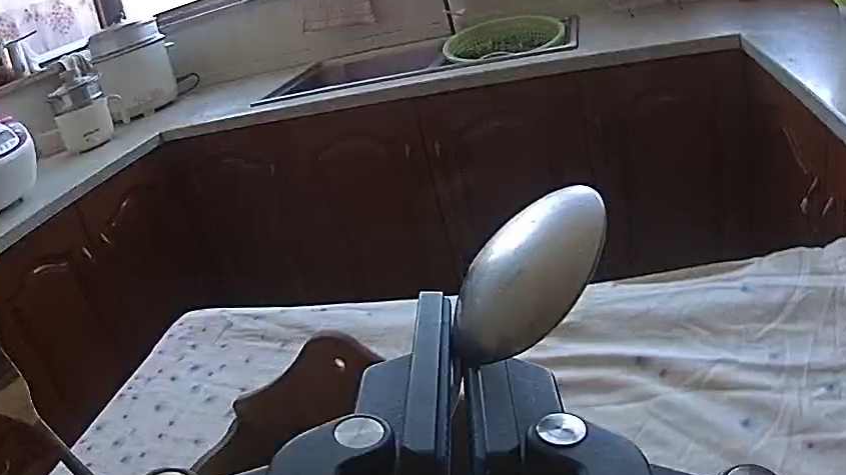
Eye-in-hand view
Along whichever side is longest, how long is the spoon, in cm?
3.6 centimetres
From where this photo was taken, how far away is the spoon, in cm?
9.5 centimetres
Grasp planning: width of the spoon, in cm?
1.7 centimetres
